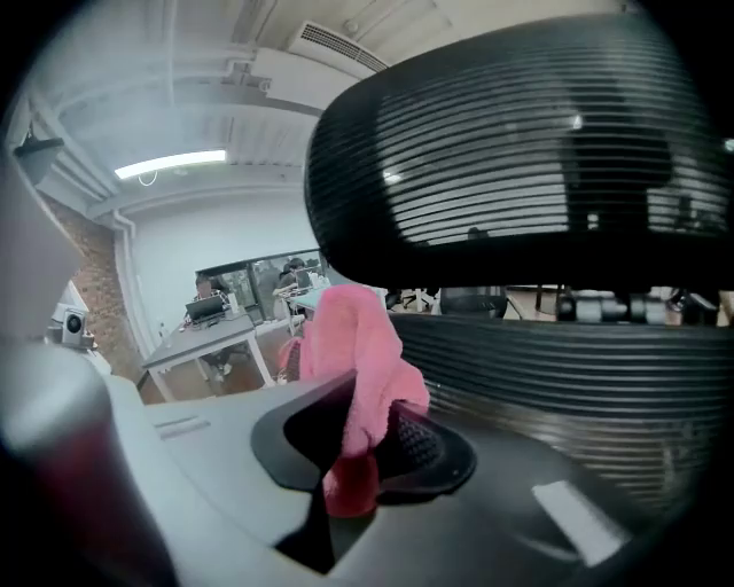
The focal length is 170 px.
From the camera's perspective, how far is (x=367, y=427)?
7.4 centimetres

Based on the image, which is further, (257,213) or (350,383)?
(257,213)

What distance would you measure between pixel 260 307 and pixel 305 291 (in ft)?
5.55

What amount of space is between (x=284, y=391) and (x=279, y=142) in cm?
316.2

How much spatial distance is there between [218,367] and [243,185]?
8.672 feet

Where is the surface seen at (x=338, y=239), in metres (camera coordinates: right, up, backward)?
(-0.019, 0.033, -0.106)

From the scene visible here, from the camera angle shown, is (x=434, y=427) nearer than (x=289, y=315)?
Yes

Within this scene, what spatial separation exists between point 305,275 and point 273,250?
1493mm

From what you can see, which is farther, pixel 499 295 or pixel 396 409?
pixel 499 295

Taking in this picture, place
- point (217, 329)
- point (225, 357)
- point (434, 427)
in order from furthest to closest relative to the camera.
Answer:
point (225, 357) > point (217, 329) > point (434, 427)

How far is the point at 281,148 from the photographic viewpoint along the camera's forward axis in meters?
2.07

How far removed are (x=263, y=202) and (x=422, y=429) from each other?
12.180 ft

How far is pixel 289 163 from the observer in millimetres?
2555

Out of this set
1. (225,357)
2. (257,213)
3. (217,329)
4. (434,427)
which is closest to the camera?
(434,427)

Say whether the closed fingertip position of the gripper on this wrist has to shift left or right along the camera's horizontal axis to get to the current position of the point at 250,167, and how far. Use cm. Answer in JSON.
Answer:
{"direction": "left", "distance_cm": 194.3}

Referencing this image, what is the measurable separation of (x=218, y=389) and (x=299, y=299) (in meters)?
1.38

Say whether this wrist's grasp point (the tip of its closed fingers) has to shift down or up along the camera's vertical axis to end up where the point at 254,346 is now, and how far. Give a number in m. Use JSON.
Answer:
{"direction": "down", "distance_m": 0.327}

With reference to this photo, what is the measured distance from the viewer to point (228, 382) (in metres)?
1.49

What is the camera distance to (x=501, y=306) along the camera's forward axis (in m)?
1.03

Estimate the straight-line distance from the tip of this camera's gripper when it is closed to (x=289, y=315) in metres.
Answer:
2.37

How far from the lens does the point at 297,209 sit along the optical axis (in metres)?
3.18

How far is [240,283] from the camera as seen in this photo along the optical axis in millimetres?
2684

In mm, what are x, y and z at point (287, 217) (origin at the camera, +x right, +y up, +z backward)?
(-1586, 1441, -3066)

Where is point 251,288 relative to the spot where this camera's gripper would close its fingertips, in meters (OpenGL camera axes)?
(-2.130, 0.097, -2.724)

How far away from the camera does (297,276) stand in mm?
2030

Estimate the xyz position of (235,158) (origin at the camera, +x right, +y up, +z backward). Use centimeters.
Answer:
(-206.0, 205.4, -190.1)

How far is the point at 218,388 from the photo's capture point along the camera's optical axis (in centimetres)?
137.8
